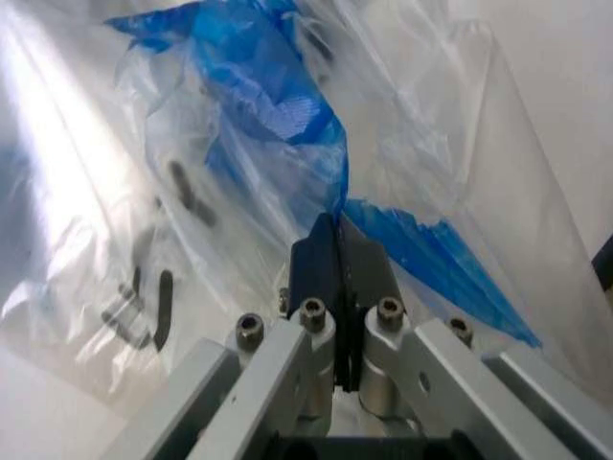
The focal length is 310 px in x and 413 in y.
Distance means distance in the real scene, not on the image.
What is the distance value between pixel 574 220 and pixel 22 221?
49.1cm

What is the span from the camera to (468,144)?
0.840 feet

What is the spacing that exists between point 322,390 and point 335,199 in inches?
2.66

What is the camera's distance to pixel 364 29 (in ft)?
0.667

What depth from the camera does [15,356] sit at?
0.207 metres

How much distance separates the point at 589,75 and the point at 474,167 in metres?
0.151

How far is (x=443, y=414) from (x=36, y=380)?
0.269m

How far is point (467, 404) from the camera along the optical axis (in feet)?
0.206

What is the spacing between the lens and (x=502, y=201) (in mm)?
281

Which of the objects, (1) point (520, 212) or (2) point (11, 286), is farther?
(1) point (520, 212)

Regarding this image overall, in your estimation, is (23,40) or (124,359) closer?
(23,40)

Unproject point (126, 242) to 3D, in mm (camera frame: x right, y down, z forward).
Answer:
(-100, 5, 172)

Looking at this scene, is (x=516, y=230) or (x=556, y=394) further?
(x=516, y=230)

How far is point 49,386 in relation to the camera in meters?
0.219

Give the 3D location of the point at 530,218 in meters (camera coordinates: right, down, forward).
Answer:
(0.220, -0.010, 0.301)

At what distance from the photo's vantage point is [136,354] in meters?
0.188

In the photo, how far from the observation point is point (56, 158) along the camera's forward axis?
0.520ft
